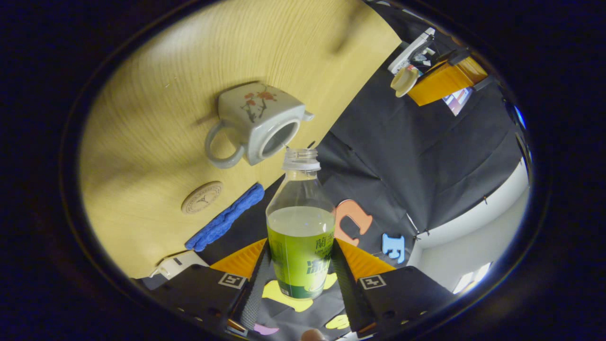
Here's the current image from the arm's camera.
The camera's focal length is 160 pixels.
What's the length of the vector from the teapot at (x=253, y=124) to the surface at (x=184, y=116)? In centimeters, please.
It's about 9.2 centimeters.
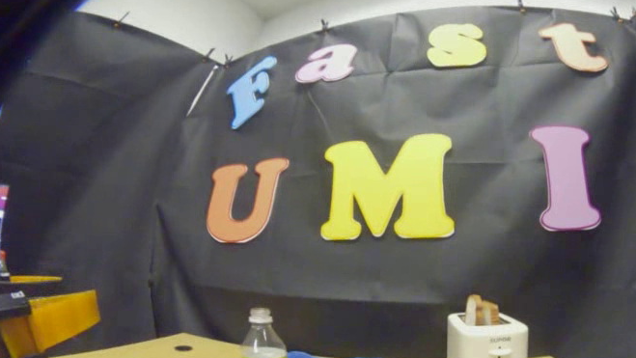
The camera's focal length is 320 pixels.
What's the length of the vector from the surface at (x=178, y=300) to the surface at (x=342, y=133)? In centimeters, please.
It's about 93.8 centimeters.
